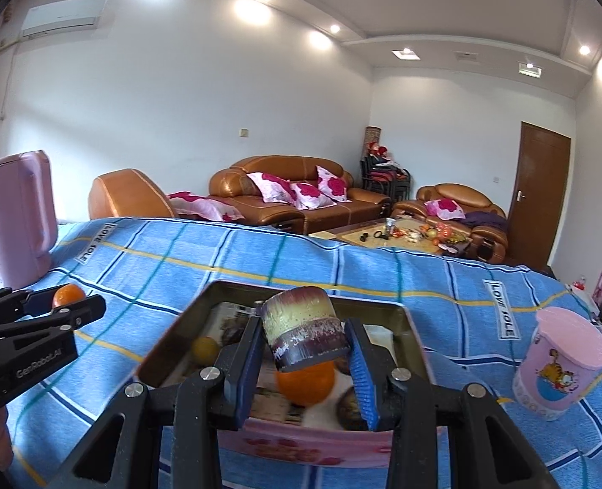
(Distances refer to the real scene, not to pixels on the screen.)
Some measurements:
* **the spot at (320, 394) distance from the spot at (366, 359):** 0.10 m
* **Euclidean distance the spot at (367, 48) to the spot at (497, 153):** 2.56 m
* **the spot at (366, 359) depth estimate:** 0.08 m
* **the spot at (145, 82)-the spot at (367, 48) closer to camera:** the spot at (145, 82)
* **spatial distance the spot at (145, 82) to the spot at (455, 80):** 4.25 m
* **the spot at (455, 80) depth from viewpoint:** 3.02 m
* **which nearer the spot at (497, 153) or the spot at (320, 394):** the spot at (320, 394)
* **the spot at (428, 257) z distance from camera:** 0.32 m
